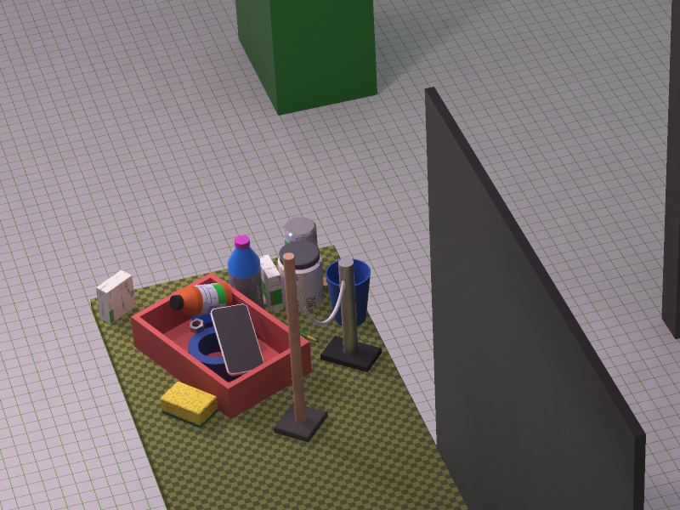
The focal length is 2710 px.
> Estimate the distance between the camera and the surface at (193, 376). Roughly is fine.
5.2 m
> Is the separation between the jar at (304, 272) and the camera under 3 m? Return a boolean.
false
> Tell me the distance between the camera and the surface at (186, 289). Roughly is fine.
5.3 m
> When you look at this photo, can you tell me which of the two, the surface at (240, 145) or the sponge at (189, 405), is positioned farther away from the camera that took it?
the surface at (240, 145)
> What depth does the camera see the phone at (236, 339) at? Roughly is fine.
5.2 m
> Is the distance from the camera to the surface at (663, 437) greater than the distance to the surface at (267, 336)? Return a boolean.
true
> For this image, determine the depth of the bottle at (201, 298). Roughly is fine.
5.2 m
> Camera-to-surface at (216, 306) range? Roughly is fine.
5.3 m
